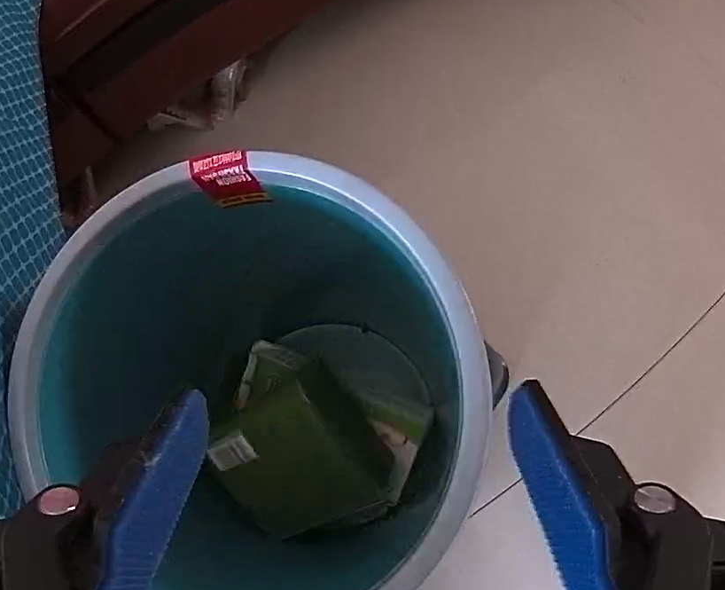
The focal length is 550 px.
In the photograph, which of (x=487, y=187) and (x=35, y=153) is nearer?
(x=35, y=153)

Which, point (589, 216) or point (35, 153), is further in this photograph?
point (589, 216)

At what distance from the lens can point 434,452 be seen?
402mm

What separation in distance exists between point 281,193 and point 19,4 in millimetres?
381

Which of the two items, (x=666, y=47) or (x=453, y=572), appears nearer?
(x=453, y=572)

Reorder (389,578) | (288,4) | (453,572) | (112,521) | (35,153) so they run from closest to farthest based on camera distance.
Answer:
(112,521)
(389,578)
(35,153)
(453,572)
(288,4)

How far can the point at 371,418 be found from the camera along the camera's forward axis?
16.47 inches

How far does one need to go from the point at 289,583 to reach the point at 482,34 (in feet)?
2.536

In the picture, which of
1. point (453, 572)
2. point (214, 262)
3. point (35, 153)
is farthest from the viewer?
point (453, 572)

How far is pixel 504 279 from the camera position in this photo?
2.162 feet

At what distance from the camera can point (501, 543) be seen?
0.572 m

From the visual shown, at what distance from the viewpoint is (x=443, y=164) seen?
0.713m

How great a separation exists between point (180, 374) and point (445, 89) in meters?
0.575

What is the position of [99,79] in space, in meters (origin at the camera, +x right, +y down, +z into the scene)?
(-0.311, -0.250, 0.553)

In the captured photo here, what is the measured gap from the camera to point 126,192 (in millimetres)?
259

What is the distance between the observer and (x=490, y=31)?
2.485 feet

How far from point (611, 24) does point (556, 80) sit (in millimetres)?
166

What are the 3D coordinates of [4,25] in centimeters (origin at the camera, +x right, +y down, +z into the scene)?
(-31.6, -23.1, 36.0)

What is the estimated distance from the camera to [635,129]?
2.239ft

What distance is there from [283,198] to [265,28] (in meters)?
0.496

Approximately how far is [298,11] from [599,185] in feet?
1.527

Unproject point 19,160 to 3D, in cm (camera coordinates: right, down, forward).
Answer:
(-24.9, -9.3, 32.9)

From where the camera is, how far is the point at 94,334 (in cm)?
28.0
